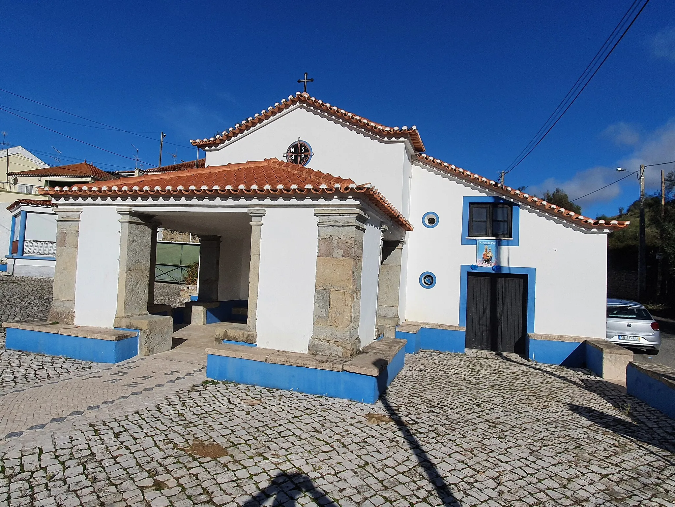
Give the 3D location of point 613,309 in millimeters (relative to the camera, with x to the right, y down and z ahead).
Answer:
(7479, 1523, 10359)

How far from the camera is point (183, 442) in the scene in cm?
376

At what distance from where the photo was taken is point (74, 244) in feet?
22.5

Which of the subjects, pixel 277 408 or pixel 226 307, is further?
pixel 226 307

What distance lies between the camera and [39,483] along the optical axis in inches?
118

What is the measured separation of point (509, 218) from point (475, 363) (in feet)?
12.3

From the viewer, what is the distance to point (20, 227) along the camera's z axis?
59.1 ft

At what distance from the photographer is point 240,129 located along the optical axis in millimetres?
9992

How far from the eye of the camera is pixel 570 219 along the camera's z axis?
903 cm

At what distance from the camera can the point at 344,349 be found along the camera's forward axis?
5.43 metres

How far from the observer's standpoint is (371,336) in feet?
22.4

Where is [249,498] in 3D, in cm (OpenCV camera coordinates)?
(-68, 189, 295)

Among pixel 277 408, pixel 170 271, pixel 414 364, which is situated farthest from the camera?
pixel 170 271

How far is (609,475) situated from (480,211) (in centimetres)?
714

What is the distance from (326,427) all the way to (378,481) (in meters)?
1.10

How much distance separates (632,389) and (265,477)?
651 centimetres

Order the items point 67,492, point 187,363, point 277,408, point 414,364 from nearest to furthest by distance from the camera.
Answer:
point 67,492, point 277,408, point 187,363, point 414,364

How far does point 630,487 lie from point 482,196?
7421 mm

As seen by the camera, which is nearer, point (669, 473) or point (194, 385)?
point (669, 473)

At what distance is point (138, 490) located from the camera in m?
2.97

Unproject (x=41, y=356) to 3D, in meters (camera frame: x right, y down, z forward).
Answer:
(-5.03, 1.76, 6.50)

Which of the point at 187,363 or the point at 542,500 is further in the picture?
the point at 187,363

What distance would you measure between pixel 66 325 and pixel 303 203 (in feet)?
16.1
